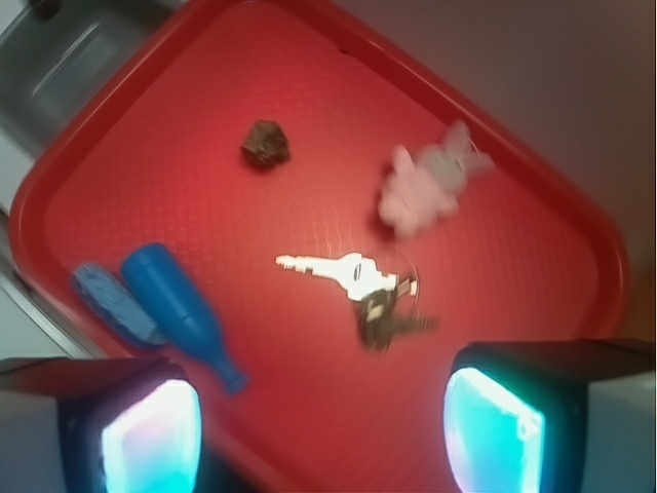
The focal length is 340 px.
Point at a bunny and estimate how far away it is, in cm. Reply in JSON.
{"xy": [418, 194], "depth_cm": 23.1}
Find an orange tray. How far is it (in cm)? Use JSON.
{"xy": [528, 264], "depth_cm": 25.9}
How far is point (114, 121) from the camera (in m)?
0.26
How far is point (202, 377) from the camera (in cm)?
22.9
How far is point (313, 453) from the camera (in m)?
0.23
